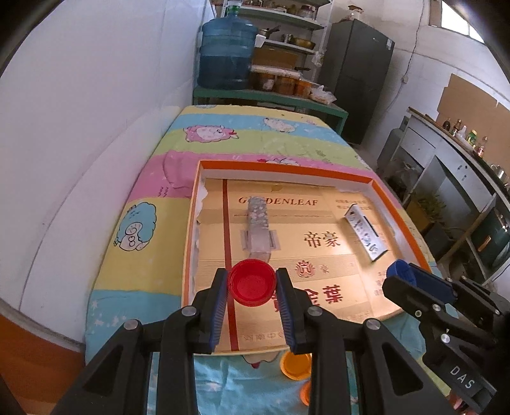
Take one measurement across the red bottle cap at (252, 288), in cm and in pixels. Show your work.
Actual span: about 3.2 cm
Endpoints: (252, 258), (252, 307)
Apparent span = 307 - 258 = 49 px
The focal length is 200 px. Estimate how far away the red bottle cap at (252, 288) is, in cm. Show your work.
Depth = focal length * actual span / apparent span = 200 * 3.2 / 49 = 13.1 cm
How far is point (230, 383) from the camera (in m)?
0.114
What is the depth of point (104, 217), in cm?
18.2
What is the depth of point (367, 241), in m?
0.219
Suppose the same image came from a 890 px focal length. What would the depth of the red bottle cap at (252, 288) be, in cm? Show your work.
Depth = focal length * actual span / apparent span = 890 * 3.2 / 49 = 58.1 cm
